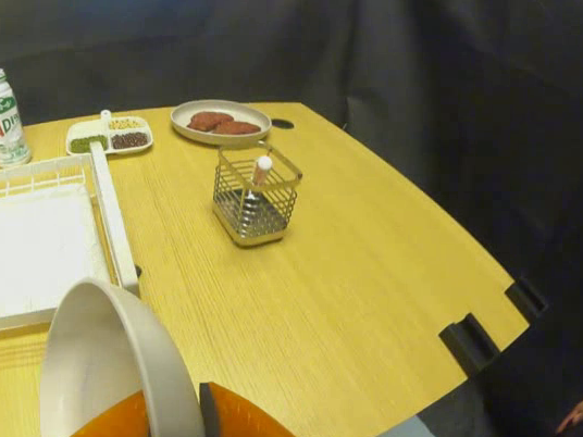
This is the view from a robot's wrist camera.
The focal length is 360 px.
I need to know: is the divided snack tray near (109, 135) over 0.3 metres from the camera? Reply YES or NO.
YES.
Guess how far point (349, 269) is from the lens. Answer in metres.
0.382
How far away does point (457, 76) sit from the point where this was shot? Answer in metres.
0.862
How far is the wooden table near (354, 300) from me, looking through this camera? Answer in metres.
0.343
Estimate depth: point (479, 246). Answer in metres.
0.488
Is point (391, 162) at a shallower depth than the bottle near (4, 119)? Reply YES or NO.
NO.
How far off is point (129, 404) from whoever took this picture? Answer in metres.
0.099
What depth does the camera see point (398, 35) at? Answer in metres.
0.939
